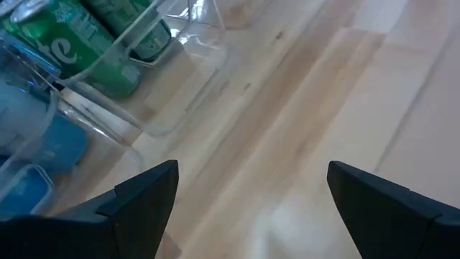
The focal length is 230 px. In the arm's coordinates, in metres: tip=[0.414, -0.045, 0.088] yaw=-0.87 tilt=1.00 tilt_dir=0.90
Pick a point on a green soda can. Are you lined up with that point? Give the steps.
Green soda can: pixel (53, 24)
Where the gripper would land if lowered straight down: (278, 217)
Offset right in the picture ≈ -0.175 m
Offset up in the picture ≈ 0.160 m
Picture right, in the arm's axes = (cos(yaw), sin(yaw)) = (cos(-0.87), sin(-0.87)) = (0.645, -0.764)
Picture up, in the arm's axes = (-sin(yaw), cos(yaw)) = (0.764, 0.645)
Move = offset right · picture right + offset up · picture up = -0.175 · (0.645, -0.764) + 0.160 · (0.764, 0.645) = (0.009, 0.237) m
Goal = tip + move = (0.414, -0.045) + (0.009, 0.237) = (0.423, 0.192) m
Distance to move = √(0.009² + 0.237²) = 0.237 m
Lined up (within 0.02 m)? 0.237 ≥ 0.02, so no
